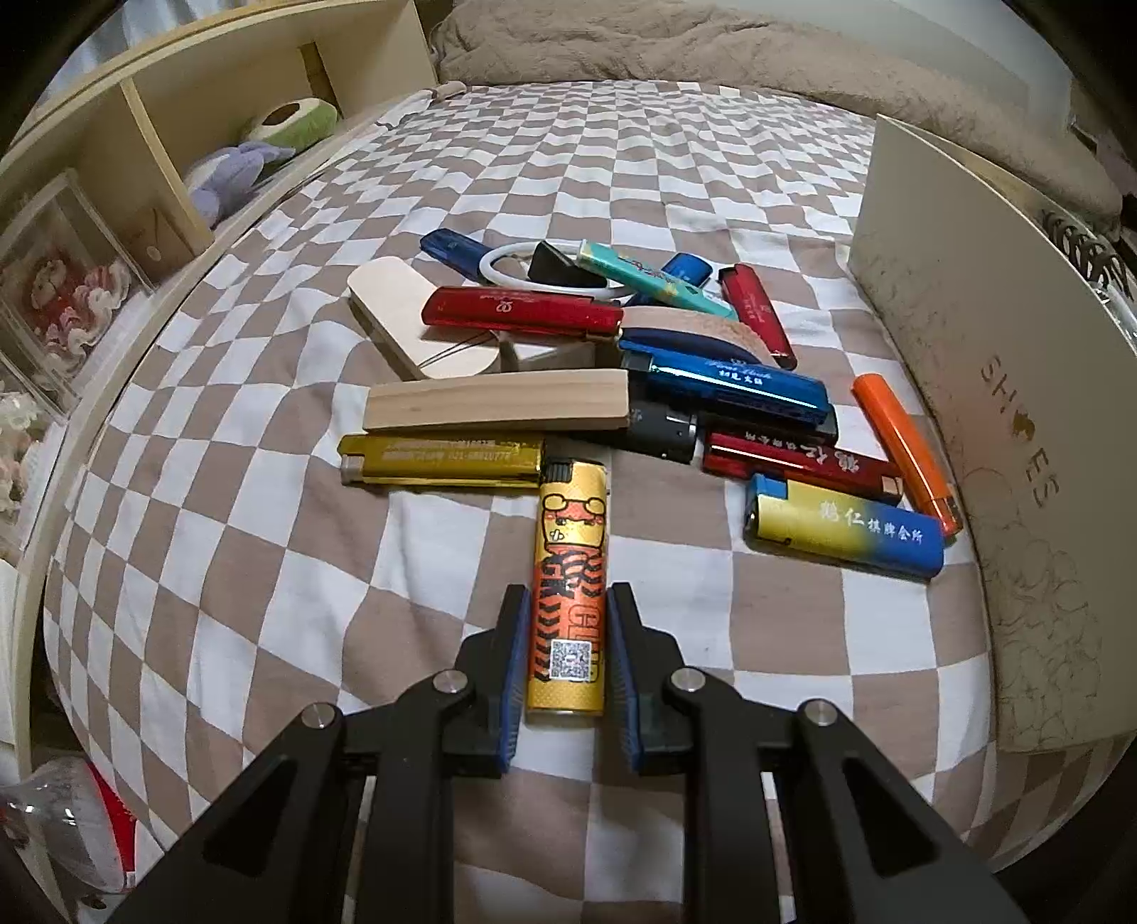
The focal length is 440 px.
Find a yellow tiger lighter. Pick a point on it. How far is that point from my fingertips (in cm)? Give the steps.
Where the fingertips would meet: at (563, 601), depth ≈ 13.1 cm
Yellow tiger lighter: at (570, 583), depth ≈ 11.6 cm
Forward = object depth − fingertip depth = 11.6 − 13.1 = -1.5 cm
Right of the fingertips ≈ 0.2 cm
Down from the fingertips ≈ -0.9 cm
Straight-line distance = √(forward² + right² + down²) = √((-1.5)² + 0.2² + (-0.9)²) = 1.8 cm
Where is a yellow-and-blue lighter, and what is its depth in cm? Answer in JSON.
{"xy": [846, 527], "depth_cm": 12.0}
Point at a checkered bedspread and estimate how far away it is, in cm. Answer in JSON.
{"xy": [285, 555], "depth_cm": 13.6}
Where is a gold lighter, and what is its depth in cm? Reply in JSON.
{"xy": [443, 460], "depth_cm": 14.4}
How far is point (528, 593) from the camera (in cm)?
11.7
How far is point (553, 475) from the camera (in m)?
0.134
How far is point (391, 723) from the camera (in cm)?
6.5
